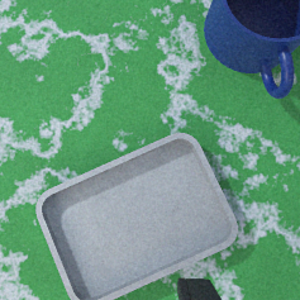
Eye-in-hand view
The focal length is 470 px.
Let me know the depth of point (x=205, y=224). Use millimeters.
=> about 443 mm
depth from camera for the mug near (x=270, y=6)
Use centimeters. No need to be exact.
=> about 47 cm
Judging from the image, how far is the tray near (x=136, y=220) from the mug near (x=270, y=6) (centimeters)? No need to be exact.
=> about 25 cm
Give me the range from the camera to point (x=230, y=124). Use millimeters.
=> about 458 mm
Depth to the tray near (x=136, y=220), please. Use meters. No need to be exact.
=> about 0.44 m
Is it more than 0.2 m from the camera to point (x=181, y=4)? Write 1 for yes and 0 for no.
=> 1
